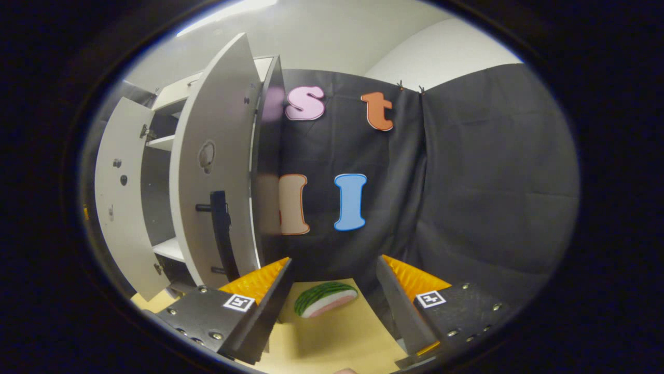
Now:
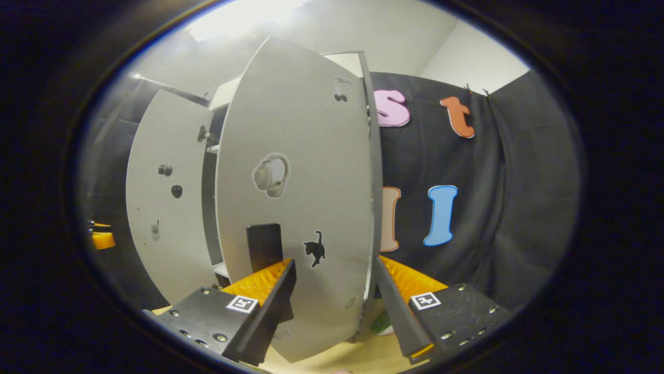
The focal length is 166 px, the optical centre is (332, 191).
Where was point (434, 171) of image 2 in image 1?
[342, 160]
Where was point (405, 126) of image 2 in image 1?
[318, 119]
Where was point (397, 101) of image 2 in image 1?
[315, 97]
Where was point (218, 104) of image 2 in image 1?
[161, 104]
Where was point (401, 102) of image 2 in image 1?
[319, 97]
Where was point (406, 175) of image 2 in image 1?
[313, 164]
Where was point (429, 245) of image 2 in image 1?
[341, 230]
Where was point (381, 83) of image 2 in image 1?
[305, 80]
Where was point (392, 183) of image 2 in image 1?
[298, 171]
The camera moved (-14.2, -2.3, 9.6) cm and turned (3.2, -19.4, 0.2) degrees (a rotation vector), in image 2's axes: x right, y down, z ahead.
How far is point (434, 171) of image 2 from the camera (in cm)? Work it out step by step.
In image 1: (342, 160)
Lens distortion: too large to triangulate
Depth by eye ~ 61.9 cm
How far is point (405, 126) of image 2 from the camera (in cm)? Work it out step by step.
In image 1: (318, 119)
Lens distortion: too large to triangulate
Depth by eye ~ 62.9 cm
